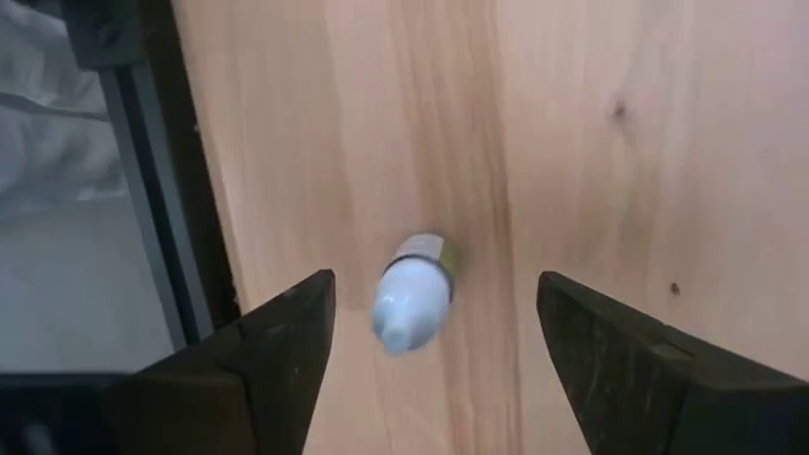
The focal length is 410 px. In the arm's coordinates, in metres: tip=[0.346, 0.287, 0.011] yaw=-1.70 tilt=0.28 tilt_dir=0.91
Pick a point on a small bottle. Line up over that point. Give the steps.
Small bottle: at (413, 291)
Where the gripper would land: (443, 296)
Error right in the picture ≈ -0.002 m
Error up in the picture ≈ 0.010 m
Picture right, in the arm's axes = (cos(yaw), sin(yaw)) = (cos(-1.70), sin(-1.70)) = (-0.129, -0.992)
Picture up, in the arm's axes = (-sin(yaw), cos(yaw)) = (0.992, -0.129)
Move = error right · picture right + error up · picture up = -0.002 · (-0.129, -0.992) + 0.010 · (0.992, -0.129) = (0.010, 0.001) m
New position = tip + move = (0.346, 0.287) + (0.010, 0.001) = (0.356, 0.288) m
Length of the move = √(0.010² + 0.001²) = 0.010 m
Lined up already (within 0.02 m)? 0.010 < 0.02, so yes
